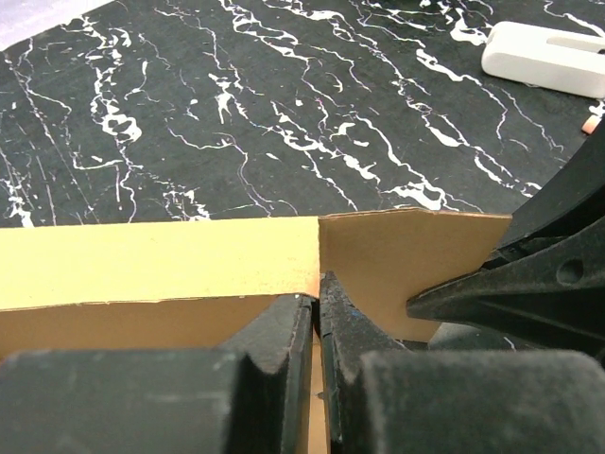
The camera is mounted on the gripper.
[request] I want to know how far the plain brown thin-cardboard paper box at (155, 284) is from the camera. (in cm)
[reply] 11.6 centimetres.
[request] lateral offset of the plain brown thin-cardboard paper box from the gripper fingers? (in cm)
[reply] Left by 4.5 centimetres.
